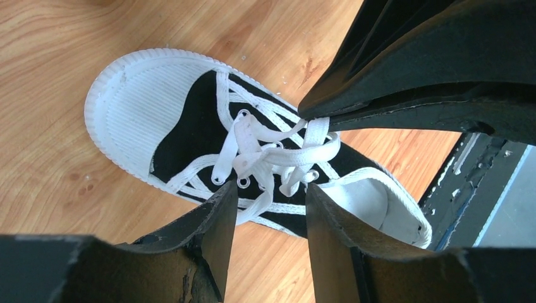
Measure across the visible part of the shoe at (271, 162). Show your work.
True size: about 23.4 cm
Edge pixels: (94, 82), (430, 234)
Size in the image = sqrt((430 - 94)^2 + (234 - 82)^2) = 369 px
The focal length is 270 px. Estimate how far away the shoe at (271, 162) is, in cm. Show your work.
Depth = focal length * true size / size in the image = 270 * 23.4 / 369 = 17.1 cm
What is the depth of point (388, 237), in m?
0.08
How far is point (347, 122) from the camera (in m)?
0.12
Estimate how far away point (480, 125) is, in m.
0.08
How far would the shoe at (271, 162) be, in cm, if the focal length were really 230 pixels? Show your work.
Depth = focal length * true size / size in the image = 230 * 23.4 / 369 = 14.6 cm
